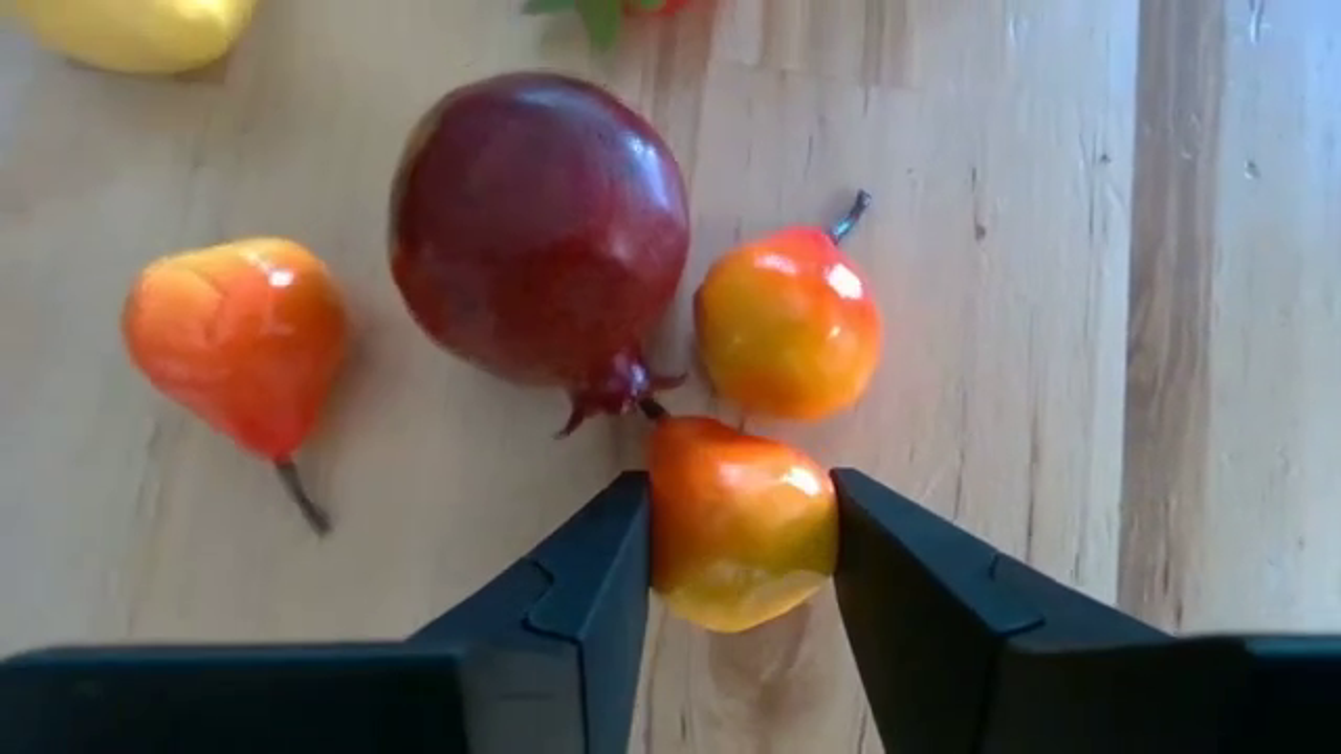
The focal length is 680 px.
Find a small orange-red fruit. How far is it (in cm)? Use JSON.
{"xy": [738, 522], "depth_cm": 9.1}
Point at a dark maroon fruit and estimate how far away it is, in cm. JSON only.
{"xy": [541, 227], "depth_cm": 8.5}
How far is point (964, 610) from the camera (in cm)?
6.3
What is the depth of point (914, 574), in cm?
7.3
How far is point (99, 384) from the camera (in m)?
0.123
